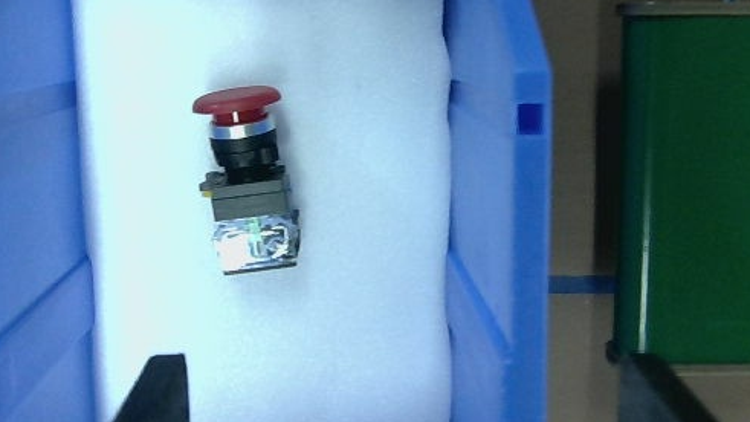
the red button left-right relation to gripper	Left
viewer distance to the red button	292 mm
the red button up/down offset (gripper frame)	Up: 45 mm
